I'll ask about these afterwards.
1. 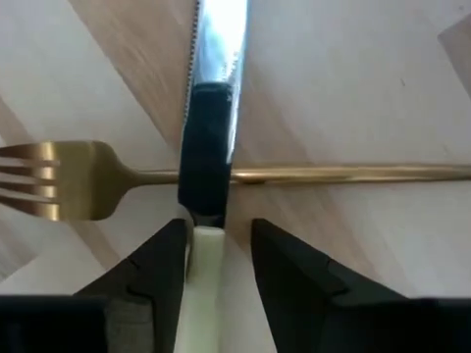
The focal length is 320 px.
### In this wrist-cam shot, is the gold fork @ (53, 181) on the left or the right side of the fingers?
The answer is left.

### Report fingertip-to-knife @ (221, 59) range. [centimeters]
The gap is 5.5 cm.

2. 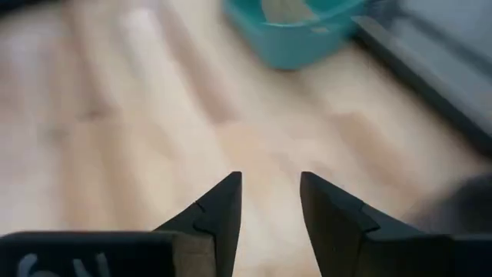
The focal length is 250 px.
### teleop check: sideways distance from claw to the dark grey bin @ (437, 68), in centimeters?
22.9 cm right, roughly.

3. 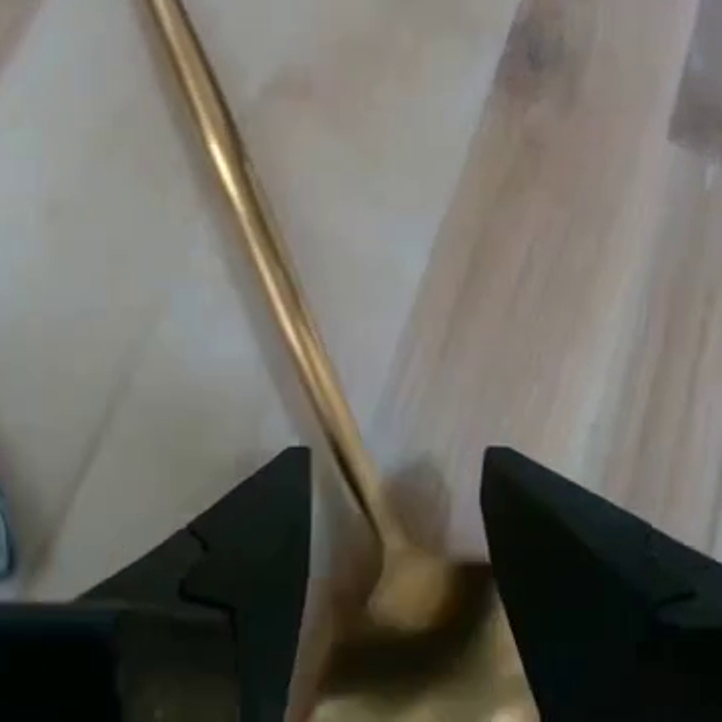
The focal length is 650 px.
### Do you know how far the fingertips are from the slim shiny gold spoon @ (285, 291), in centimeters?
Close to 3.9 cm.

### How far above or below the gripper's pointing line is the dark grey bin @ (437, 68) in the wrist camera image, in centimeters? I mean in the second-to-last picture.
You need 3.0 cm up.

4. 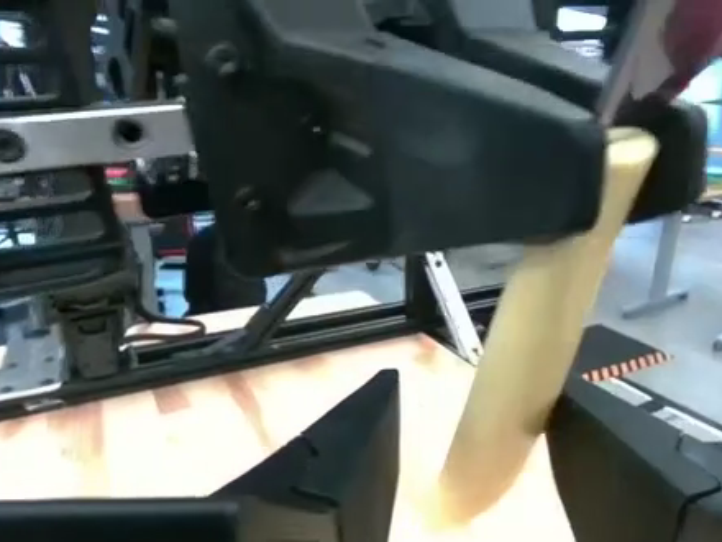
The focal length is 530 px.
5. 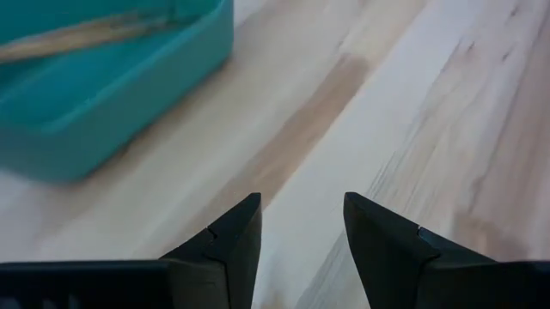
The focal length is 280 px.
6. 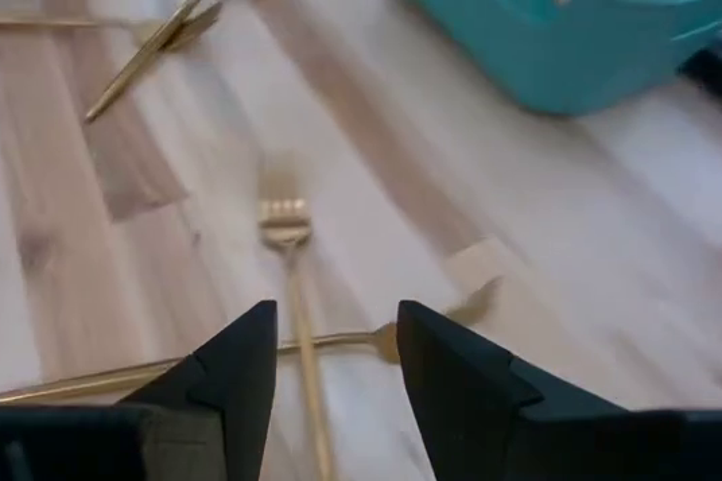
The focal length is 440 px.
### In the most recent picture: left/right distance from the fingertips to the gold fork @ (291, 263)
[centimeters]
1.4 cm left, more or less.

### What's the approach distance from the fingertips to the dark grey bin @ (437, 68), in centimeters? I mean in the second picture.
Around 23.4 cm forward.

